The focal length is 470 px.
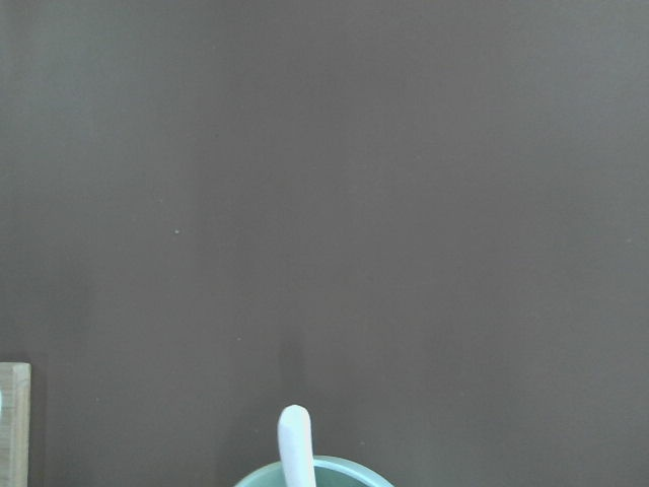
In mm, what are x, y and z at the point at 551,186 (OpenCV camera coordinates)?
(127, -31, 262)

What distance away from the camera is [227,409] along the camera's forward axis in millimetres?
306

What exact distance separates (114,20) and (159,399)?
306mm

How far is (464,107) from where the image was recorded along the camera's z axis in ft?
0.933

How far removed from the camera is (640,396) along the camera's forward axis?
23.5 cm

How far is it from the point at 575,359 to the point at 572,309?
0.026 meters

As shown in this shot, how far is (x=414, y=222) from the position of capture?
28.4cm

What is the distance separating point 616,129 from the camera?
0.256 metres

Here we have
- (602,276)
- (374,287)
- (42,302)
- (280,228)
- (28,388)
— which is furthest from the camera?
(42,302)

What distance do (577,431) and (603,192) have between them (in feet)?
0.419

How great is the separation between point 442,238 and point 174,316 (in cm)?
19.0

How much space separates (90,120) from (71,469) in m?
0.267

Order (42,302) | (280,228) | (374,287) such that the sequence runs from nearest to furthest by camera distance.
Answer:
(374,287)
(280,228)
(42,302)

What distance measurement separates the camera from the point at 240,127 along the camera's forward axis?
334mm

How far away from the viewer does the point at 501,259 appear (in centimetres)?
26.5

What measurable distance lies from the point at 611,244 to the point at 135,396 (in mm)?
317

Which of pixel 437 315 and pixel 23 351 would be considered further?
pixel 23 351

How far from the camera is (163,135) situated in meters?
0.355

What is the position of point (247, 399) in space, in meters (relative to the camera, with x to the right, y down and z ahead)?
(-0.050, 0.102, 0.303)

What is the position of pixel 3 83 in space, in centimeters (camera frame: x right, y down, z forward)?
(-29.0, -14.3, 42.0)

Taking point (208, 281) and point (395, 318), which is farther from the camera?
point (208, 281)

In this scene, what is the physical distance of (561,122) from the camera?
26.5 cm

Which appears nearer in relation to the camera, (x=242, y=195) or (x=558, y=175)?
(x=558, y=175)
